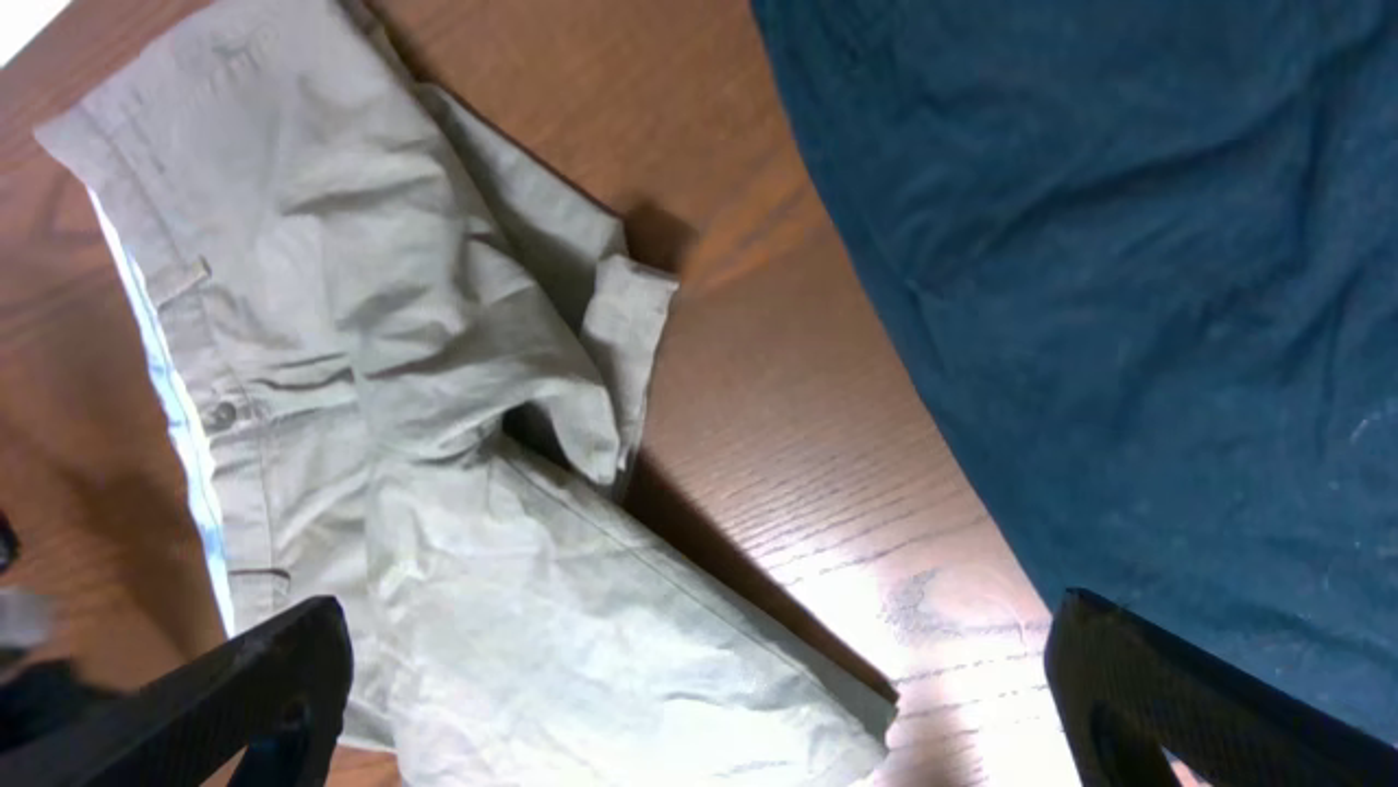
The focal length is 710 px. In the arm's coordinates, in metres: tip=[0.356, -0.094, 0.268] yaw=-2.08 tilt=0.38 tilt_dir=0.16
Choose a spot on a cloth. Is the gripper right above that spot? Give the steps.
Cloth: pixel (389, 291)
Where the gripper would land: (826, 389)
Offset right in the image ≈ -0.225 m
Offset up in the image ≈ 0.048 m
Image right, in the arm's axes = (cos(yaw), sin(yaw)) = (cos(-2.08), sin(-2.08)) = (-0.487, -0.873)
Image up, in the arm's axes = (-sin(yaw), cos(yaw)) = (0.873, -0.487)
Move = offset right × image right + offset up × image up = -0.225 × (-0.487, -0.873) + 0.048 × (0.873, -0.487) = (0.151, 0.173) m
Target = tip + move = (0.356, -0.094) + (0.151, 0.173) = (0.507, 0.079) m
Distance to move = √(0.151² + 0.173²) = 0.230 m
Lined up (within 0.02 m)? 0.230 ≥ 0.02, so no
